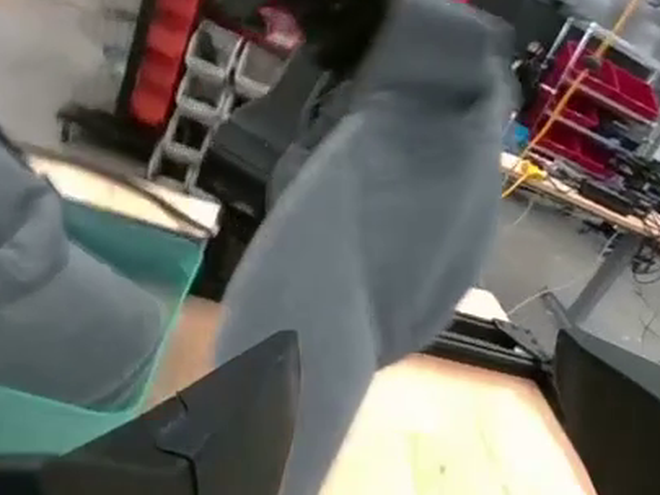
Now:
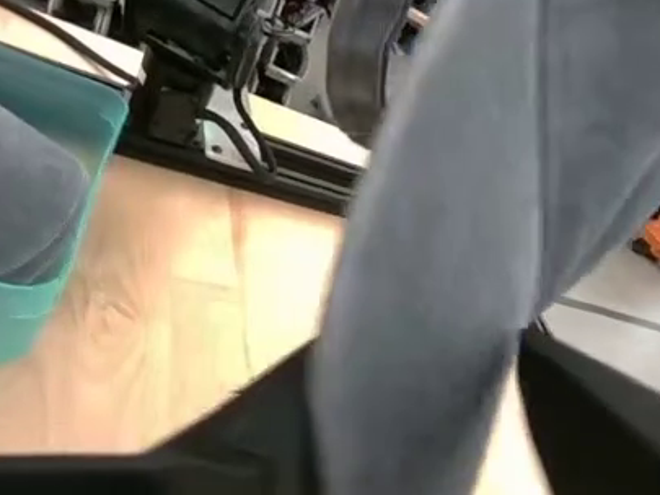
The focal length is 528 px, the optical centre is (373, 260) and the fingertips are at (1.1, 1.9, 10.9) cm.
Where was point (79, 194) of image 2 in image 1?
[158, 333]
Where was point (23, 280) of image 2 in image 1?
[107, 408]
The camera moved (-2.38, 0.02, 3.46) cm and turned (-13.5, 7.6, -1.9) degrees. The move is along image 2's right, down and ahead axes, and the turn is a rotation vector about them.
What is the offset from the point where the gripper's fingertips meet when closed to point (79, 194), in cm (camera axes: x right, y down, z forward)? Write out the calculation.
In image 1: (158, 333)
Lens distortion: small
Without the rotation = (158, 333) rotated by (13.5, -7.6, 1.9) degrees = (71, 200)
Shift in x = 71 − 79 = -8 px, too small to triangulate
Estimated depth ≈ 29.0 cm
Right of the camera ≈ -16.4 cm
Down from the camera ≈ -3.7 cm
From the fingertips = (right, down, depth) − fingertips = (-16.4, -3.7, 29.0) − (1.1, 1.9, 10.9) = (-17.5, -5.6, 18.1) cm
Would the fingertips close on that exact spot? no
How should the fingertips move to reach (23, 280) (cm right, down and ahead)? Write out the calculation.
In image 1: (107, 408)
Lens distortion: small
Without the rotation = (107, 408) rotated by (13.5, -7.6, 1.9) degrees = (21, 276)
Shift in y = 276 − 280 = -4 px, too small to triangulate
Estimated depth ≈ 25.6 cm
Right of the camera ≈ -17.2 cm
Down from the camera ≈ 1.0 cm
From the fingertips = (right, down, depth) − fingertips = (-17.2, 1.0, 25.6) − (1.1, 1.9, 10.9) = (-18.3, -0.9, 14.7) cm
Would the fingertips close on that exact spot? no
